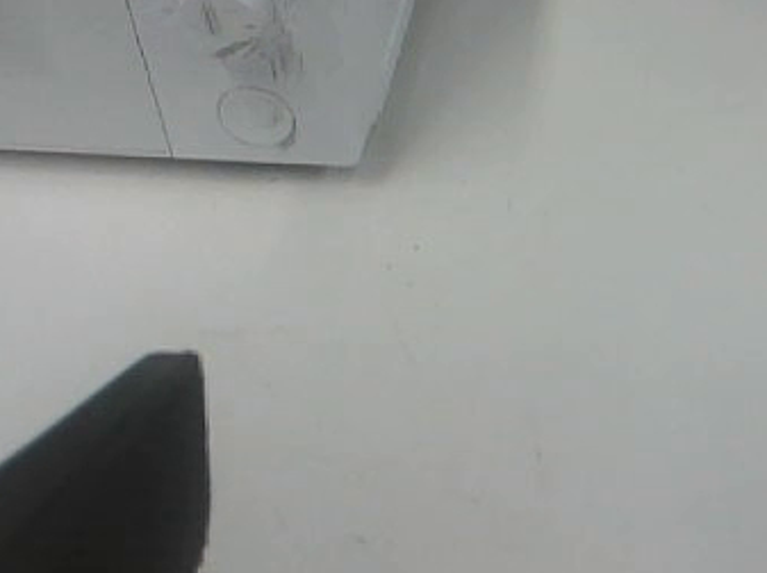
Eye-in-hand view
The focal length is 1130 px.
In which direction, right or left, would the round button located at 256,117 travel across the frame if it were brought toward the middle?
right
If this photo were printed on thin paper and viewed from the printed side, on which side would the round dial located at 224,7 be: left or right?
left
